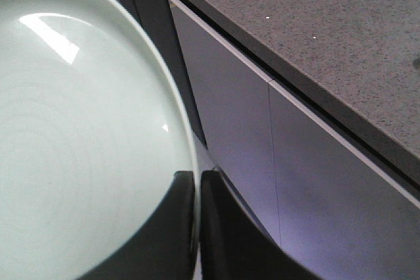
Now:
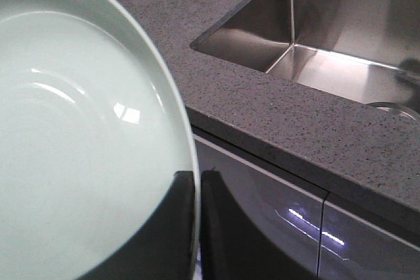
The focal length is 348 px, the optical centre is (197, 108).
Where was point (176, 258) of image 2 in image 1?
on the gripper
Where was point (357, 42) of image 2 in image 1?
out of view
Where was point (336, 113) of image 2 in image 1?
out of view
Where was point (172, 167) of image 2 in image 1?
moved
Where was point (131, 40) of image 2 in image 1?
moved
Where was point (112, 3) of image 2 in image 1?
moved
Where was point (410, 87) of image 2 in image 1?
out of view
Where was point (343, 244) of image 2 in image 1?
out of view
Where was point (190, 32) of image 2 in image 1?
[414, 45]
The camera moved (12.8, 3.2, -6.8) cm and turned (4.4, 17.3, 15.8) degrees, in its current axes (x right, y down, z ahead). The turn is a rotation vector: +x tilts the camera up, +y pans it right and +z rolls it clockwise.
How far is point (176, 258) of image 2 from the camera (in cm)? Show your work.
In image 1: it moves with the camera, so can't triangulate
Depth by eye ≈ 6.7 cm
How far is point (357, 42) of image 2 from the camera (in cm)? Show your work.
In image 1: out of view, so can't triangulate
Depth by eye ≈ 77.7 cm
